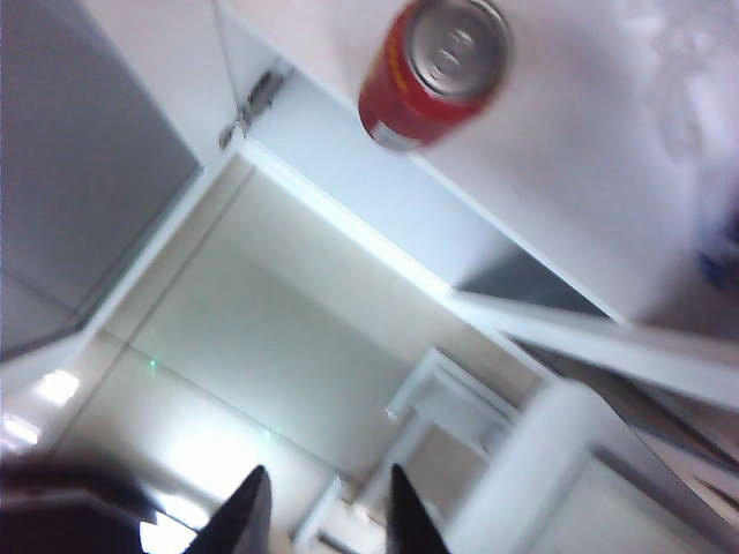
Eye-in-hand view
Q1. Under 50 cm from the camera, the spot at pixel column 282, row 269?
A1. No.

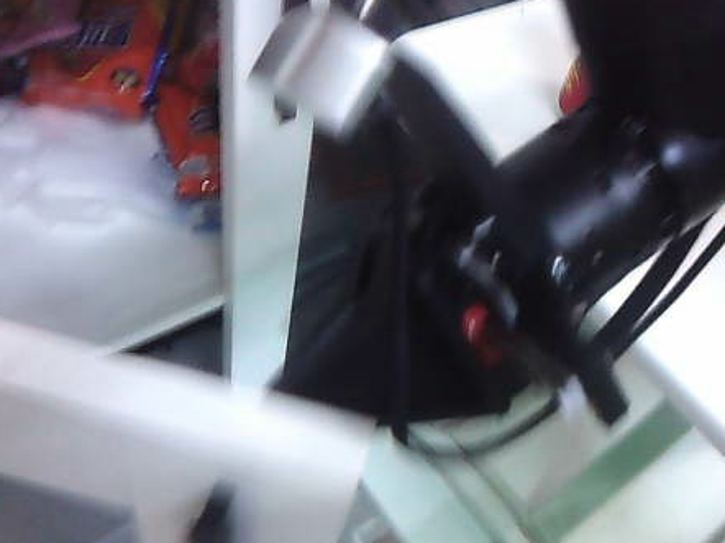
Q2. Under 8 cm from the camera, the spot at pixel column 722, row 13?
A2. No.

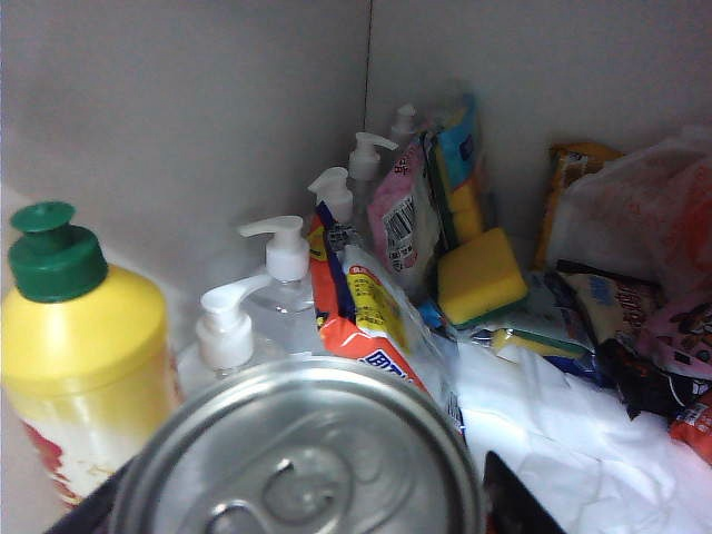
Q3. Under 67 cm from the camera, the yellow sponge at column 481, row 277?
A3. Yes.

